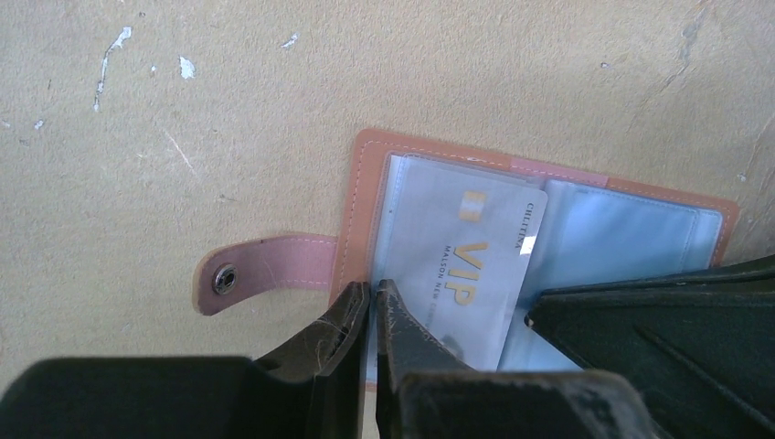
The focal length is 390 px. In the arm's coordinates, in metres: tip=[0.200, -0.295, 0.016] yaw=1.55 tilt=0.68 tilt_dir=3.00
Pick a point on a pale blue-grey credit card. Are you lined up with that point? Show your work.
Pale blue-grey credit card: at (465, 262)
Spot straight below the gripper: (372, 283)
Gap right in the picture ≈ 0.035 m
Gap up in the picture ≈ 0.011 m
Picture right, in the arm's axes = (cos(yaw), sin(yaw)) = (cos(1.55), sin(1.55)) = (0.021, 1.000)
Picture up, in the arm's axes = (-sin(yaw), cos(yaw)) = (-1.000, 0.021)
Move = gap right × picture right + gap up × picture up = 0.035 × (0.021, 1.000) + 0.011 × (-1.000, 0.021) = (-0.010, 0.035) m
New position = tip + move = (0.200, -0.295) + (-0.010, 0.035) = (0.190, -0.260) m
Length of the move = √((-0.010)² + 0.035²) = 0.036 m
Lined up (within 0.02 m)? 0.036 ≥ 0.02, so no
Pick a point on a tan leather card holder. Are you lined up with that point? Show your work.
Tan leather card holder: at (352, 207)
Spot straight below the gripper: (372, 283)
Gap right in the picture ≈ -0.008 m
Gap up in the picture ≈ 0.031 m
Picture right, in the arm's axes = (cos(yaw), sin(yaw)) = (cos(1.55), sin(1.55)) = (0.021, 1.000)
Picture up, in the arm's axes = (-sin(yaw), cos(yaw)) = (-1.000, 0.021)
Move = gap right × picture right + gap up × picture up = -0.008 × (0.021, 1.000) + 0.031 × (-1.000, 0.021) = (-0.031, -0.007) m
New position = tip + move = (0.200, -0.295) + (-0.031, -0.007) = (0.169, -0.302) m
Length of the move = √((-0.031)² + (-0.007)²) = 0.032 m
Lined up (within 0.02 m)? 0.032 ≥ 0.02, so no
